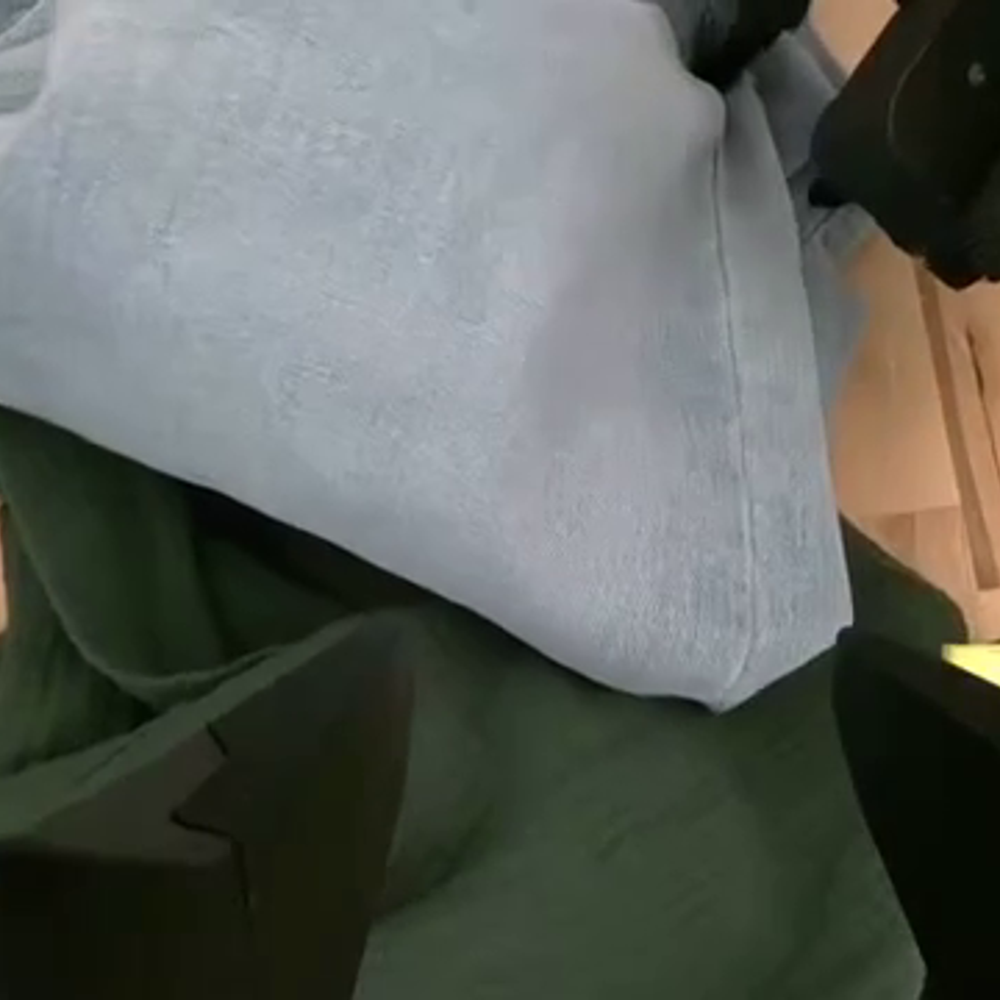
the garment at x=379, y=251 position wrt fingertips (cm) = left: 4; up: 4; forward: 8
